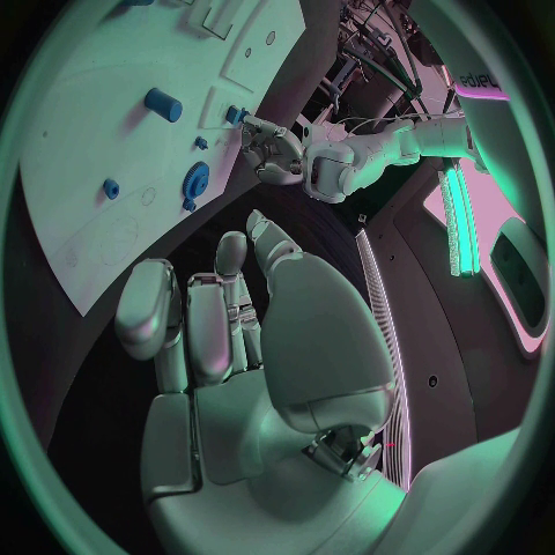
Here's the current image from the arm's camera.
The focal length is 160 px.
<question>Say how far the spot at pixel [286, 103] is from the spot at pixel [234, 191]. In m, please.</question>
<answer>Around 0.28m, point to point.</answer>
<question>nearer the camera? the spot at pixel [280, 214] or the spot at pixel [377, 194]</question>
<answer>The spot at pixel [280, 214], by the look of it.</answer>
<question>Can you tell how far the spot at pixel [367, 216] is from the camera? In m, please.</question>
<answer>The camera is 2.68m from the spot at pixel [367, 216].</answer>
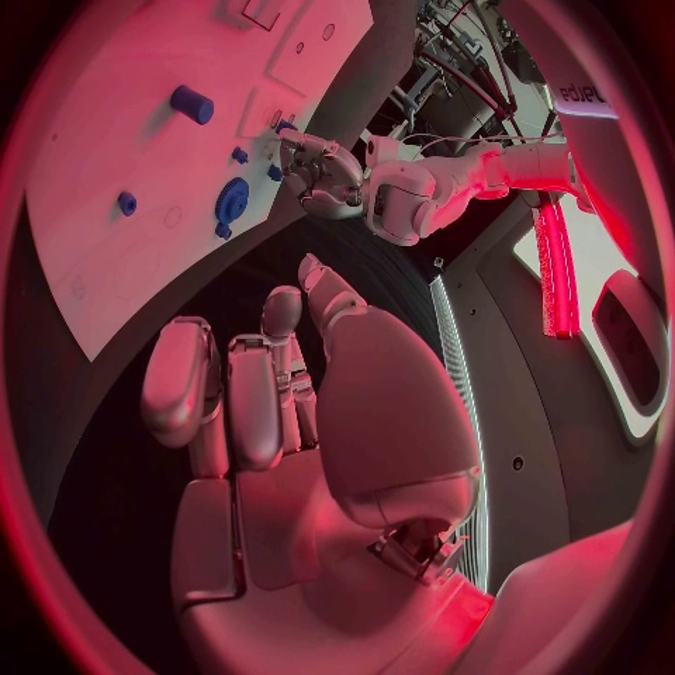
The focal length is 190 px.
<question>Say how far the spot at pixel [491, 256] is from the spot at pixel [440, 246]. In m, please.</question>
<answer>Around 0.87m, point to point.</answer>
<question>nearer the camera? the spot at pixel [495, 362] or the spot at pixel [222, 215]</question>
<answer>The spot at pixel [222, 215], by the look of it.</answer>
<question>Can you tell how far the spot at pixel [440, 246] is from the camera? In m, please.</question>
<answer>The camera is 2.61m from the spot at pixel [440, 246].</answer>
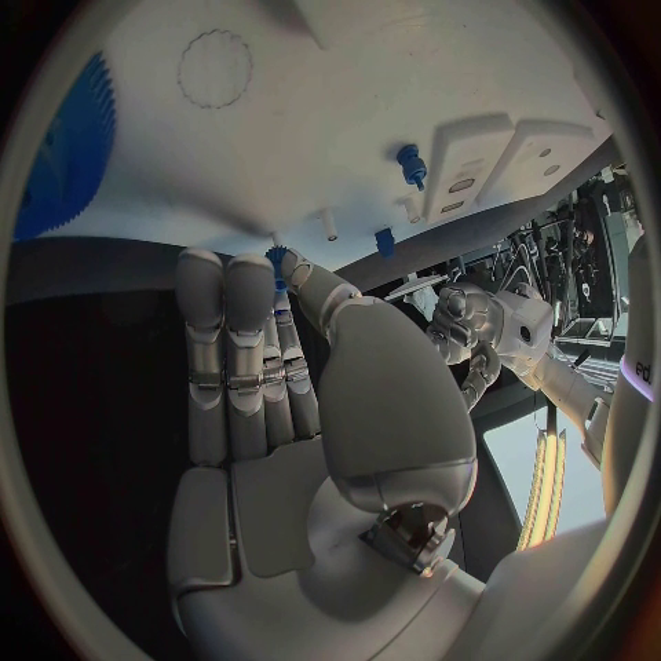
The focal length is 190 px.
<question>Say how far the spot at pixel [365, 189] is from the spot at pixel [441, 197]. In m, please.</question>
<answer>Around 0.07m, point to point.</answer>
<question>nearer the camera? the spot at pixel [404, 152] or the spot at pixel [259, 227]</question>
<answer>The spot at pixel [404, 152], by the look of it.</answer>
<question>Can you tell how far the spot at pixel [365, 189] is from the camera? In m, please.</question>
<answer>The camera is 0.11m from the spot at pixel [365, 189].</answer>
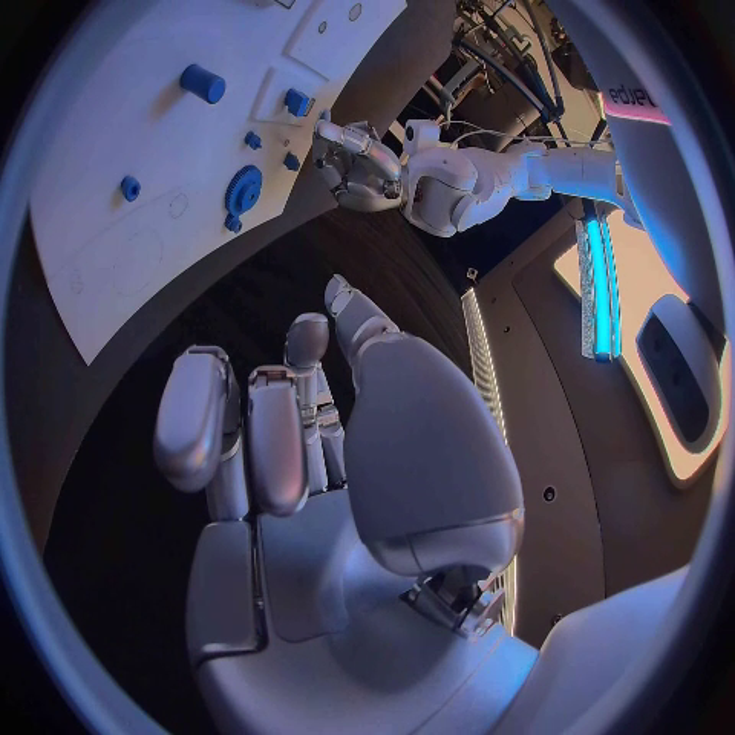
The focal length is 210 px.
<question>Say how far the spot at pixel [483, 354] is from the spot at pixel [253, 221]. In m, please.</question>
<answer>Around 2.24m, point to point.</answer>
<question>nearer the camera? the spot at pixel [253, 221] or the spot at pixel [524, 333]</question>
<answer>The spot at pixel [253, 221], by the look of it.</answer>
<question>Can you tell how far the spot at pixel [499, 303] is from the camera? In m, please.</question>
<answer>The camera is 2.08m from the spot at pixel [499, 303].</answer>
